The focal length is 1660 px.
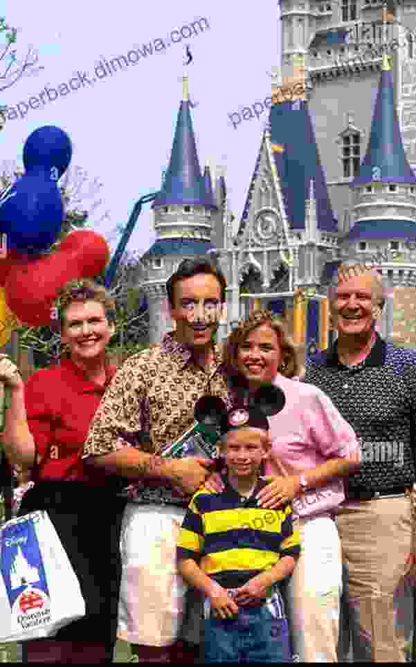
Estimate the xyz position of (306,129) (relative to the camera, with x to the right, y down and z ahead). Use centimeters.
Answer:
(249, -512, 4166)

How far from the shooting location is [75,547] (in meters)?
4.68

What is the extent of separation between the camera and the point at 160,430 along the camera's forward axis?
4.56m

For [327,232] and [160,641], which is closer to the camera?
[160,641]

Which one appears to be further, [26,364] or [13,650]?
[26,364]

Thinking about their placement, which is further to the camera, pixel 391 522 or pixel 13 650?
pixel 13 650

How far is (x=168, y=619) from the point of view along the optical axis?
4.50m

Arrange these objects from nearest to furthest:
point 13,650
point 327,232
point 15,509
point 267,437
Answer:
point 267,437 < point 13,650 < point 15,509 < point 327,232

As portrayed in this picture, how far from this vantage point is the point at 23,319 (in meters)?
5.93

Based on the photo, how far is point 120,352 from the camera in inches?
764

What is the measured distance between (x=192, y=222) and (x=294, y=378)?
36.9 m

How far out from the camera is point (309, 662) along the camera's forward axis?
443 cm

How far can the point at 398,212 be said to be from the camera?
39769mm

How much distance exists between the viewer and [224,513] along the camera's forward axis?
436 centimetres

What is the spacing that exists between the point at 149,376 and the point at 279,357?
1.19 ft

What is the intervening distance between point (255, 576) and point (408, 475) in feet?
2.31

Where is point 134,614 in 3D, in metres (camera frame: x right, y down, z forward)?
(-0.20, 0.76, 4.51)

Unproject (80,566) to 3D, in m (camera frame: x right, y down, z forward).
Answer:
(-0.36, 0.66, 4.68)

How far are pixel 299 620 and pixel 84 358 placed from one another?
97 centimetres

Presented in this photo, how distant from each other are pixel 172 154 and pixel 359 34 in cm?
566

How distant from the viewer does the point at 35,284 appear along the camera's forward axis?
5750 mm

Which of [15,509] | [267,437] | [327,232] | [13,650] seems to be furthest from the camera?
[327,232]

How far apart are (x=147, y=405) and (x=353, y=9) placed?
131ft
